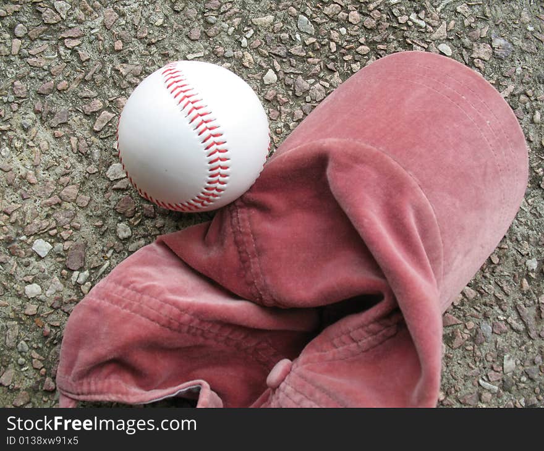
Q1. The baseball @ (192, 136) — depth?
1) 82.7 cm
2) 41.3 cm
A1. 2)

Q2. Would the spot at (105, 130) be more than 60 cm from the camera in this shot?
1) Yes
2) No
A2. 2)

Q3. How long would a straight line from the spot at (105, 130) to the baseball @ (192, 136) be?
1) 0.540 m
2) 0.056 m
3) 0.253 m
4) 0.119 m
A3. 4)

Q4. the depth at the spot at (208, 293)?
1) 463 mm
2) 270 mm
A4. 1)

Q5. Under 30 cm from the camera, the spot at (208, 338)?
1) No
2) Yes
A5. 1)

